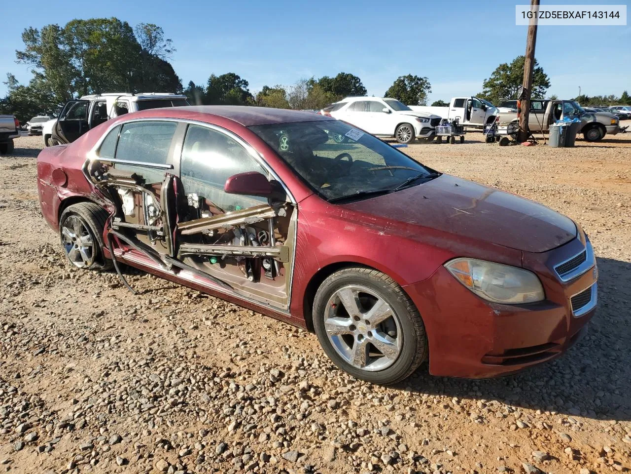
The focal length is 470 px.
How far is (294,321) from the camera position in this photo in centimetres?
312

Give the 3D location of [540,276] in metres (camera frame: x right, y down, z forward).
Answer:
(1.19, 0.21, 2.46)

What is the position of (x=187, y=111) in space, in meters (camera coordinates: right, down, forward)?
(-1.06, -1.03, 3.86)

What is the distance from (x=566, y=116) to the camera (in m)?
19.4

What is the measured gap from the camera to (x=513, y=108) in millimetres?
25062

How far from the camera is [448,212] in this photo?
9.48 feet

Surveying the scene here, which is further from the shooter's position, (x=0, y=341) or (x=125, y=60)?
(x=125, y=60)

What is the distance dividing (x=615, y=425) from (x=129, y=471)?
2.48m

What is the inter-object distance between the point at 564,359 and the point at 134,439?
106 inches

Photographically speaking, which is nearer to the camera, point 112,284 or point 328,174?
point 328,174

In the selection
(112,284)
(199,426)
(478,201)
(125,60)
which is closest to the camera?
(199,426)

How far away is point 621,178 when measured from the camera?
32.0ft

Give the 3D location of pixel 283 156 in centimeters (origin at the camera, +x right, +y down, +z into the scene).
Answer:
(-22, -56, 324)

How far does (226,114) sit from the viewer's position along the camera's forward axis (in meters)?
3.68

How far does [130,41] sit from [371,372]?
6402 cm

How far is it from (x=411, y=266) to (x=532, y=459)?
1.09 meters

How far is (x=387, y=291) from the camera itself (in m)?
2.59

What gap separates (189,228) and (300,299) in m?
1.17

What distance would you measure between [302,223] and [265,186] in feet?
1.14

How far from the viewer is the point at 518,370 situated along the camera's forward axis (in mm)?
2512

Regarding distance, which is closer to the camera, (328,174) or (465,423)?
(465,423)

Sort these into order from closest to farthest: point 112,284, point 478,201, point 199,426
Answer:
1. point 199,426
2. point 478,201
3. point 112,284

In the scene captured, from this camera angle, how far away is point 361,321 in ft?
9.05
